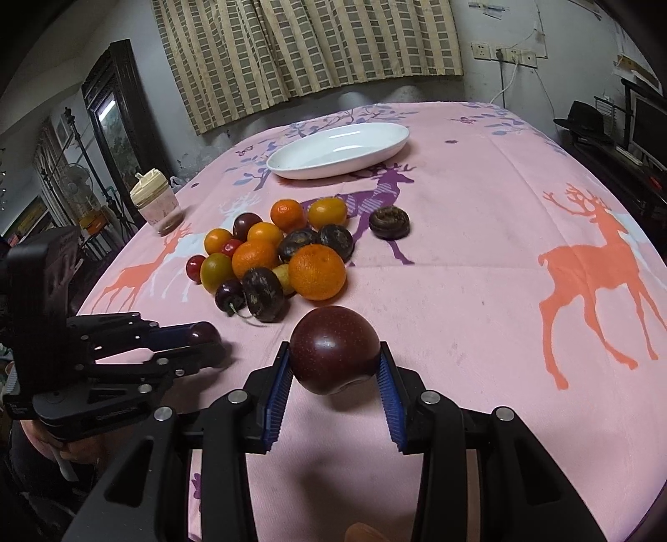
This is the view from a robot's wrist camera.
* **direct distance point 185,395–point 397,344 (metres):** 0.164
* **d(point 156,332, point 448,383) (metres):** 0.202
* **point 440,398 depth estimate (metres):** 0.075
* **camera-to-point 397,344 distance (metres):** 0.157
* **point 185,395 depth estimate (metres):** 0.163
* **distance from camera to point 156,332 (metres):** 0.157
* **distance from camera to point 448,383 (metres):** 0.129
